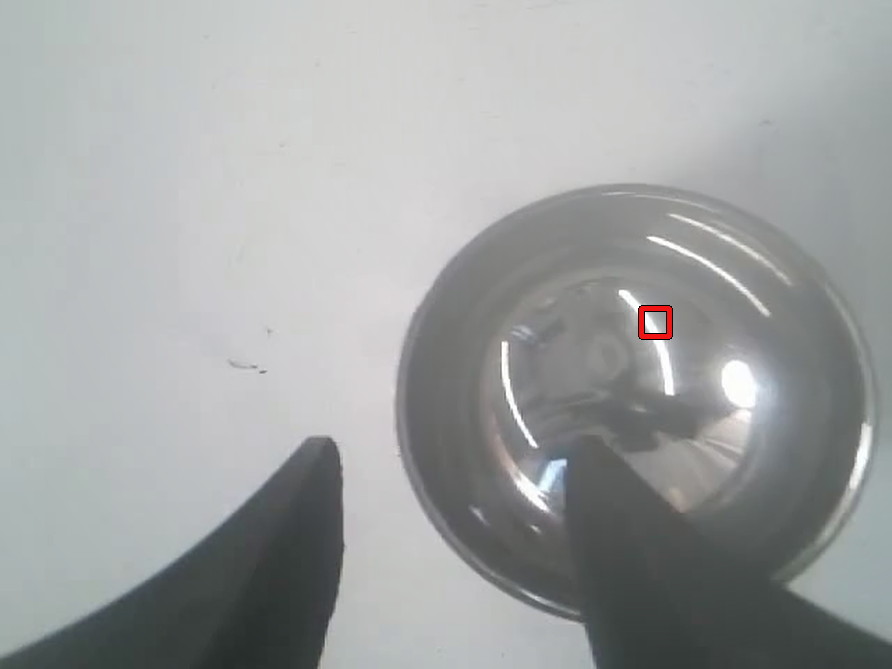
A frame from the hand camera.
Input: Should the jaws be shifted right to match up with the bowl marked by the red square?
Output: yes
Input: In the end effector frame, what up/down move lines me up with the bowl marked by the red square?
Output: up 0.2 centimeters
